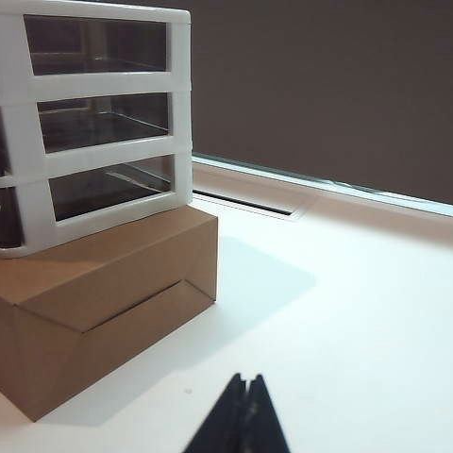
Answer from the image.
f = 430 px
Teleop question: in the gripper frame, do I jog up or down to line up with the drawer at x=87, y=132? Down.
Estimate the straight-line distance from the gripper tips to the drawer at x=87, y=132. ~263 mm.
